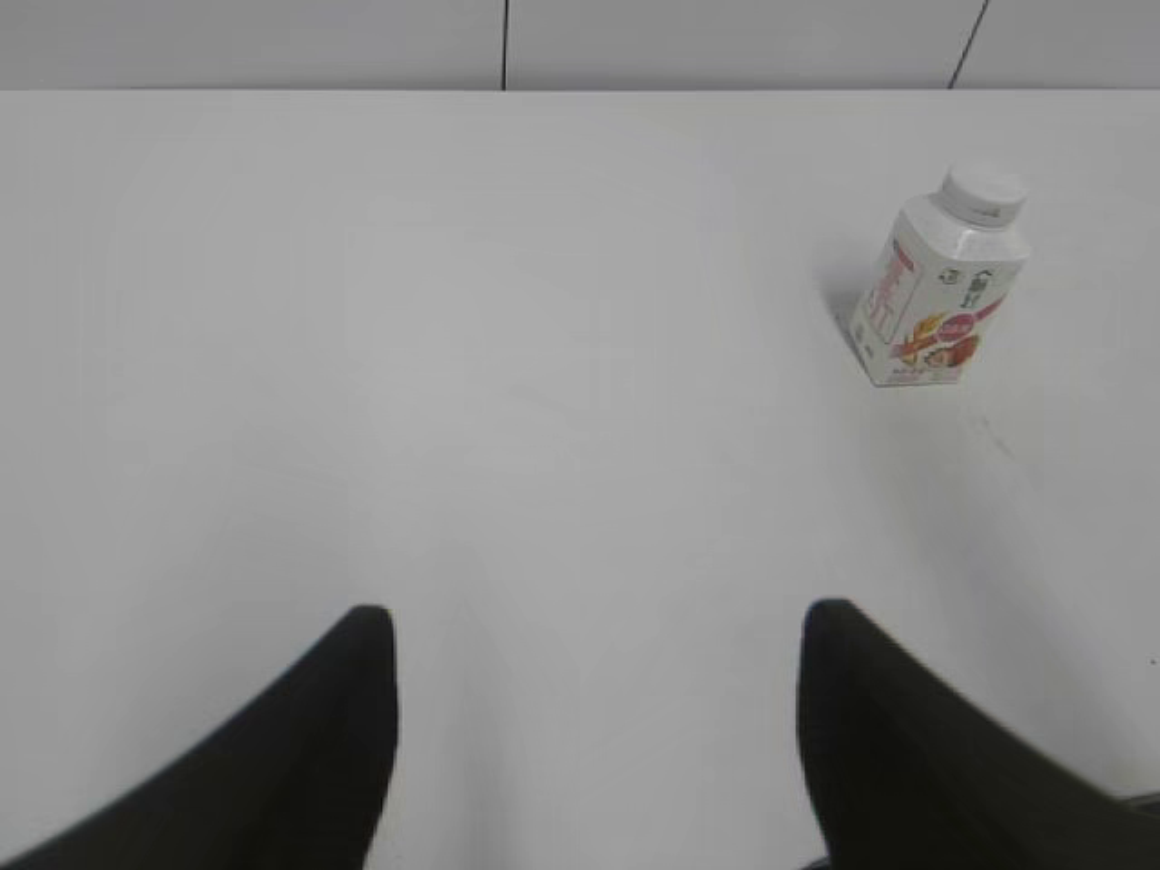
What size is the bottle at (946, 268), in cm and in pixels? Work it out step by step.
Real size ≈ 12.3 cm
Edges: (888, 385), (997, 168)
Size in pixels = √((997 − 888)² + (385 − 168)²) = 243 px
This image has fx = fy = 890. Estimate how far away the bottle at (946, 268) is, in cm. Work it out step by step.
Depth = focal length × real size ÷ size in pixels = 890 × 12.3 ÷ 243 = 45.0 cm
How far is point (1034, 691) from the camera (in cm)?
37.6
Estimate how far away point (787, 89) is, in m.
0.741
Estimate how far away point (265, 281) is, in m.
0.514
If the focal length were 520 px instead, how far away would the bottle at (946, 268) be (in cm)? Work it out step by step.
Depth = focal length × real size ÷ size in pixels = 520 × 12.3 ÷ 243 = 26.3 cm
